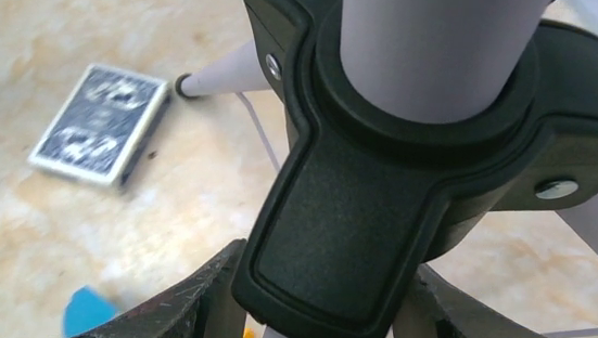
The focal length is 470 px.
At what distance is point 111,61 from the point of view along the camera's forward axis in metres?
0.39

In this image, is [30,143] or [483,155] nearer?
[483,155]

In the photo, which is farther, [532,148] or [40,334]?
[40,334]

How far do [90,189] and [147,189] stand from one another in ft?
0.13

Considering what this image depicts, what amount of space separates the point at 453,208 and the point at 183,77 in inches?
12.21

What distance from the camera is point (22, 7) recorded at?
16.80 inches

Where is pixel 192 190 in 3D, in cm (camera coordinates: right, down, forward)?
(-7.4, 1.5, 33.6)

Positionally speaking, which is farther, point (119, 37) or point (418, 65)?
point (119, 37)

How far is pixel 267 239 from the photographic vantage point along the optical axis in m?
0.10

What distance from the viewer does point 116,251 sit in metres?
0.32

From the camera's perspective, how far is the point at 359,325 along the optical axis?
0.304 feet

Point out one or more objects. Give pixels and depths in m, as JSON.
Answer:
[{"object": "black three-armed hub", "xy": [414, 146], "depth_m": 0.098}]

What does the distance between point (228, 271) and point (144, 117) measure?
0.25 m

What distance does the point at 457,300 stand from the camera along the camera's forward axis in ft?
0.32

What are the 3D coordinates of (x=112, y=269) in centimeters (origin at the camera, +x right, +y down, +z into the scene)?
(-12.1, 6.6, 31.1)

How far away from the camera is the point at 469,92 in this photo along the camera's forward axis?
9.3cm

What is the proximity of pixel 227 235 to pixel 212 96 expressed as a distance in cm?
11.6

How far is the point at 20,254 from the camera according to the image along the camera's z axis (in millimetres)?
319
